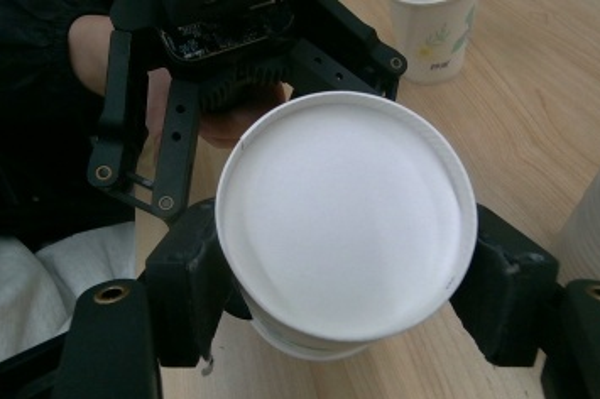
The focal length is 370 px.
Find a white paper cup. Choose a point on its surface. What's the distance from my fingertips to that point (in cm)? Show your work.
Where the fingertips would meet: at (332, 224), depth ≈ 11.2 cm
White paper cup: at (345, 210), depth ≈ 7.8 cm
Ahead = object depth - fingertip depth = 7.8 - 11.2 = -3.4 cm
Right of the fingertips ≈ 0.0 cm
Down from the fingertips ≈ -0.5 cm
Total distance = sqrt(ahead^2 + right^2 + down^2) = sqrt((-3.4)^2 + 0.0^2 + (-0.5)^2) = 3.4 cm
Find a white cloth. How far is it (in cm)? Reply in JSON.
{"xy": [14, 288], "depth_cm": 26.8}
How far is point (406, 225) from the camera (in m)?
0.078
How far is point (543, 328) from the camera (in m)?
0.070
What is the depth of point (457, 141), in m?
0.281
